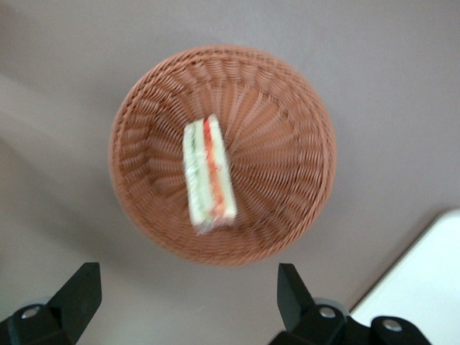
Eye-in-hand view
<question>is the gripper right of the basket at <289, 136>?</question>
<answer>no</answer>
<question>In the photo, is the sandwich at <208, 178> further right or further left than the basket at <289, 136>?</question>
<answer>left</answer>
